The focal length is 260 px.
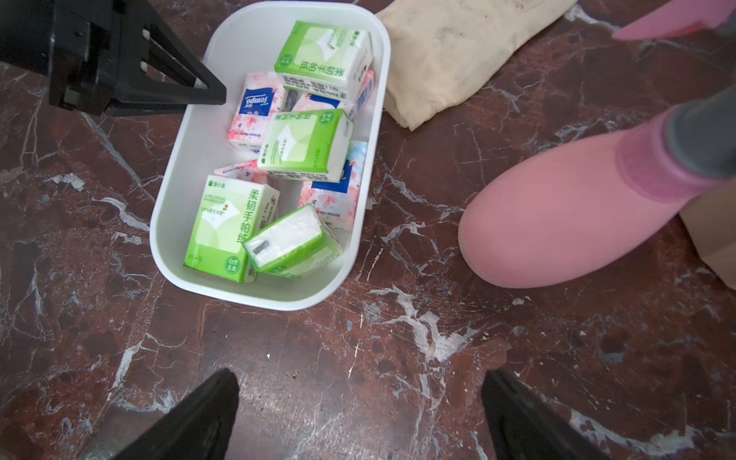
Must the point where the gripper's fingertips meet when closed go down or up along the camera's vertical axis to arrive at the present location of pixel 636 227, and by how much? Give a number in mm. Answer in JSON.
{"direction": "up", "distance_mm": 52}

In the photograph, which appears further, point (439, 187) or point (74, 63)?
point (439, 187)

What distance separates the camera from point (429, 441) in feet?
0.679

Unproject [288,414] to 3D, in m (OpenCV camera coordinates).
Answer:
(-0.061, 0.146, 0.222)

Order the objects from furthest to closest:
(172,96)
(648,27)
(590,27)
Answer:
(590,27) > (172,96) > (648,27)

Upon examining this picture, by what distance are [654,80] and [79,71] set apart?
46.7 centimetres

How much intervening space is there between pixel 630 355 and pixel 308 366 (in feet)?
0.863

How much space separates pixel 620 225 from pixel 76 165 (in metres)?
0.488

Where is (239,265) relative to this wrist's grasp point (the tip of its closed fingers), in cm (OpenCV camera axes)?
(-9.0, -2.7, 9.7)

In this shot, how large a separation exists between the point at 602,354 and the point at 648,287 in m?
0.066

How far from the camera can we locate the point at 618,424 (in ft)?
0.646

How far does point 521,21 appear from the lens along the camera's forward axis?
26.9 centimetres

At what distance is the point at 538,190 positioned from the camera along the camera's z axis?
0.451 feet

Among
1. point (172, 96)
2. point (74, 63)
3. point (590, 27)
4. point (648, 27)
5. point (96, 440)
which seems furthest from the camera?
point (590, 27)

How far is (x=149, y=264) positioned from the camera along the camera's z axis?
265 millimetres

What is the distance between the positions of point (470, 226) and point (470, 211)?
0.014 metres

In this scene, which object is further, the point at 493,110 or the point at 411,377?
the point at 493,110

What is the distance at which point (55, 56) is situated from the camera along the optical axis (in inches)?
5.55

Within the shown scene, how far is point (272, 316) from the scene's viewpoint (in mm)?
241

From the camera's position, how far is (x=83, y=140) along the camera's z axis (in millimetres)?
308

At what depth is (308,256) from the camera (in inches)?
7.10

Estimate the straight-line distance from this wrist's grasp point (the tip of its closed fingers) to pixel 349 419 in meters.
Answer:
0.155

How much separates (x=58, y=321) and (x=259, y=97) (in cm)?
29.4

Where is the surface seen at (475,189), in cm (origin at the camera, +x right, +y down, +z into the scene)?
(11.1, -3.7, 24.6)

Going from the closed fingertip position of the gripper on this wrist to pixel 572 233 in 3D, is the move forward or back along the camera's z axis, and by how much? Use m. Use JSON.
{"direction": "forward", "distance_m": 0.033}

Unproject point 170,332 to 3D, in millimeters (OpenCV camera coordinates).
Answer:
(-181, 90, 248)

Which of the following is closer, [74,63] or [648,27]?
[648,27]
